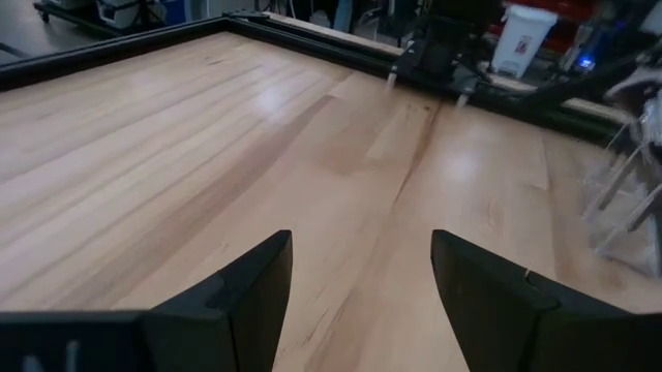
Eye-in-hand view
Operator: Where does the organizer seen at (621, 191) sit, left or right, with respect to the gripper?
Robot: Right.
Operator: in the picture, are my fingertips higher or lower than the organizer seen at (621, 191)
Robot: Lower.
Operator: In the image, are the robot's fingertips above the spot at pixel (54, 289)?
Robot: Yes.
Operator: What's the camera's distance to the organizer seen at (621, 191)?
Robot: 30.5 centimeters.
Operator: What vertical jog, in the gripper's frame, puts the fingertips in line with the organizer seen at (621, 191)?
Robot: Down: 5.1 centimeters.
